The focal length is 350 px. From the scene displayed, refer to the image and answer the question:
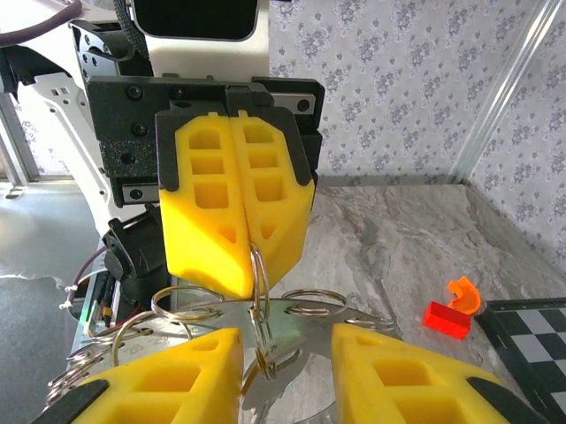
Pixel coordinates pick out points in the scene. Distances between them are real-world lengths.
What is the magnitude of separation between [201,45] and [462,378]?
0.140 metres

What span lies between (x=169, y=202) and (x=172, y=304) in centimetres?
43.4

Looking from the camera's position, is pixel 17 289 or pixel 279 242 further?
pixel 17 289

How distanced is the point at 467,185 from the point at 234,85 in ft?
3.068

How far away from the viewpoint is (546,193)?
2.347 feet

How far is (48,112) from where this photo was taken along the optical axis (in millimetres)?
388

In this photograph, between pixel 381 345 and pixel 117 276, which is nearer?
pixel 381 345

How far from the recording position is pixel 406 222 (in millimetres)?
733

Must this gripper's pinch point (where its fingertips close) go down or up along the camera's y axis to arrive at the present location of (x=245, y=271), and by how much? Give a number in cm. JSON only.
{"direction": "up", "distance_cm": 1.9}

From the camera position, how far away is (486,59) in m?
0.740

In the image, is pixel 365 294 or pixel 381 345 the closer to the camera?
pixel 381 345

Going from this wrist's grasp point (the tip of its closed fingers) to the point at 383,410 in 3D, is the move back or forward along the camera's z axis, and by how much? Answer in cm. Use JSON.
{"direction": "back", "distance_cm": 3.8}

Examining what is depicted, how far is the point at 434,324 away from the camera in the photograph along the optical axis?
52.2 cm

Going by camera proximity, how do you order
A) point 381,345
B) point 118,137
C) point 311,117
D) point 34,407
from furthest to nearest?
point 34,407 > point 311,117 > point 118,137 > point 381,345

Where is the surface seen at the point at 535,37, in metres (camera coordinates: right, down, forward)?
(0.519, -0.362, 0.706)

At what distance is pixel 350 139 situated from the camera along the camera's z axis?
0.798 meters

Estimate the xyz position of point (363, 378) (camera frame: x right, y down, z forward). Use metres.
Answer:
(0.015, 0.031, 0.064)

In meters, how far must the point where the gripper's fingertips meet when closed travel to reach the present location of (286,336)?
0.014

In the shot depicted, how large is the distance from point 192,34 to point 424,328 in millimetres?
532

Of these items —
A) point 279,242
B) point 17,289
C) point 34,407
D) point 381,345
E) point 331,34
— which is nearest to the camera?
point 381,345

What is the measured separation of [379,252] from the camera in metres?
0.651

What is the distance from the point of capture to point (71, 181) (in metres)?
0.683

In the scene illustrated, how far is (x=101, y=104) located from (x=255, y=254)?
3.53 inches

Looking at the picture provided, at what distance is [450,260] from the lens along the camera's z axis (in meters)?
0.659

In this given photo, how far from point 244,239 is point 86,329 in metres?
0.439

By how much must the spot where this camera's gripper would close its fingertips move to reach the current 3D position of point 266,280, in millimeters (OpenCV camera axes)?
(-6, -16, 6)

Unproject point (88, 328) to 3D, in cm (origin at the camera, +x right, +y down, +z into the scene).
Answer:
(-25.2, 14.9, 44.1)
